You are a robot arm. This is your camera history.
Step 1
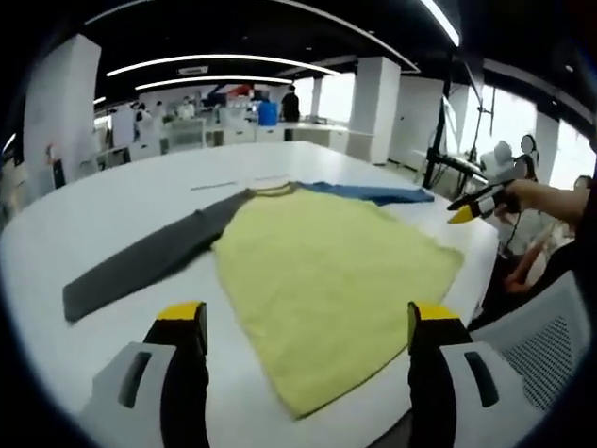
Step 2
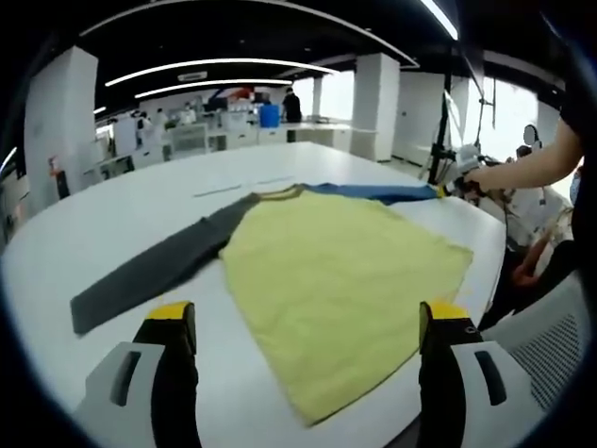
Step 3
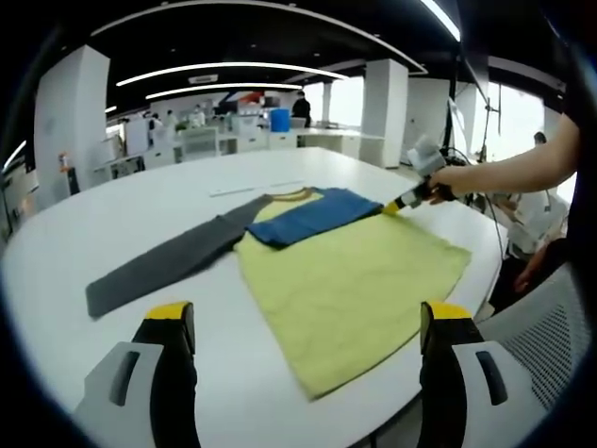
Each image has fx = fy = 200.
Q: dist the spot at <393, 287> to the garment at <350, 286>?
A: 6.3 centimeters
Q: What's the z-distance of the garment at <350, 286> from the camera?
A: 24.8 centimeters
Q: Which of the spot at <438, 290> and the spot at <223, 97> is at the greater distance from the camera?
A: the spot at <223, 97>
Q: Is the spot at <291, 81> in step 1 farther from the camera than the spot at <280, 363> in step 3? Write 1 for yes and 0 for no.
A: 1
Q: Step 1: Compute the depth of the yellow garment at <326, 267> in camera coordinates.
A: 26.4 centimeters
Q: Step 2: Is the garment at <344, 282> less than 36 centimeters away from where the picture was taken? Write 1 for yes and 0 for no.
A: 1
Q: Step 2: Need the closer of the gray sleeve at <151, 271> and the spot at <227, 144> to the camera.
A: the gray sleeve at <151, 271>
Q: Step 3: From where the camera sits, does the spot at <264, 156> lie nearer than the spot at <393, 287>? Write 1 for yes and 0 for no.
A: 0
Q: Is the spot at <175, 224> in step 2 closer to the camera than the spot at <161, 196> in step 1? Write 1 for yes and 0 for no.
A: 1
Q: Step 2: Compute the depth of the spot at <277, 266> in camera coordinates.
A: 26.2 centimeters
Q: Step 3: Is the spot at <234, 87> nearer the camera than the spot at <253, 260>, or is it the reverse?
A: the spot at <253, 260>
